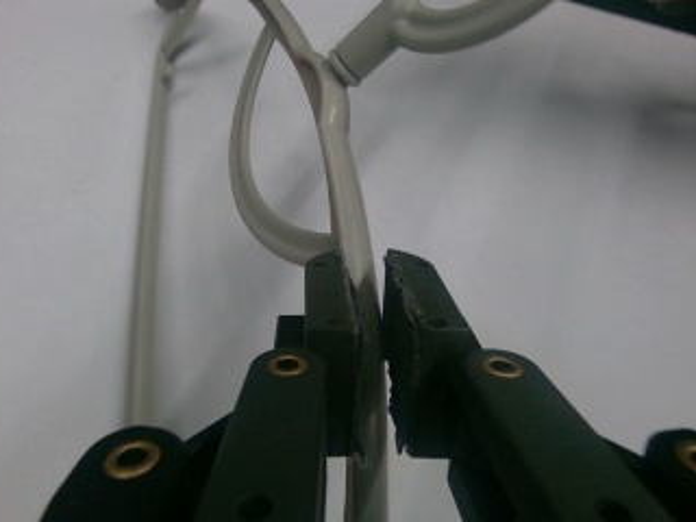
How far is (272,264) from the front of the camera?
20.0 centimetres

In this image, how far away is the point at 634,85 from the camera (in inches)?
12.94

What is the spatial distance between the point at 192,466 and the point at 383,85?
0.884ft

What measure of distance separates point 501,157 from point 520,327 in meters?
0.106

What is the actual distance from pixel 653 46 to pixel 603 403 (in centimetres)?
31.0

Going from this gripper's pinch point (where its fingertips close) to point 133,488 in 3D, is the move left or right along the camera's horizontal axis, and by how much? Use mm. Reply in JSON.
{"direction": "left", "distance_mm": 27}

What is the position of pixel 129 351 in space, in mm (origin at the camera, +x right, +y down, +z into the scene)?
(-80, 33, 168)

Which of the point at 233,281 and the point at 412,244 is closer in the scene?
the point at 233,281

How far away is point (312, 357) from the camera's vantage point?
0.071 m

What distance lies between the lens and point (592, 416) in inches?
7.14

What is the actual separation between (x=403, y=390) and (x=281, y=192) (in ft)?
0.525

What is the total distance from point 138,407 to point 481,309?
138mm

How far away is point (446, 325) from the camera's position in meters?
0.077

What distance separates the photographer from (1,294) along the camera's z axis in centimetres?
17.3

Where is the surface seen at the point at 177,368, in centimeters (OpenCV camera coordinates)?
(-6.2, 3.9, 16.7)

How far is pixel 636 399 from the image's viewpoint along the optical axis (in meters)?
0.189

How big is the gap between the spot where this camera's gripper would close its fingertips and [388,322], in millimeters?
23

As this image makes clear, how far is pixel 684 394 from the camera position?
7.60 inches

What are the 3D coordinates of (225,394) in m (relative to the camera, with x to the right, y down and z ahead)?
(-0.044, 0.047, 0.164)

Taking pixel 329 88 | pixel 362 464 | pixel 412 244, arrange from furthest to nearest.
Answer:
pixel 412 244 → pixel 329 88 → pixel 362 464

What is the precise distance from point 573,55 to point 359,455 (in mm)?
353

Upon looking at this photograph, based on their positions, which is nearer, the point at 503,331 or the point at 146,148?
the point at 503,331

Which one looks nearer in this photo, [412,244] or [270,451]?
[270,451]

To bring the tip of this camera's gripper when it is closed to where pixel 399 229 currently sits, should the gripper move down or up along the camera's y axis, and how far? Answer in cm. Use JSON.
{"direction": "up", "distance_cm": 2.2}

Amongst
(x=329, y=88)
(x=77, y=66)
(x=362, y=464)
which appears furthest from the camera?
(x=77, y=66)

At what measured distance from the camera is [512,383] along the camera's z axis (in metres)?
0.066

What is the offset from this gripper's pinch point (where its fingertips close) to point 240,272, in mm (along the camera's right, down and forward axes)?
(-49, -3, 81)
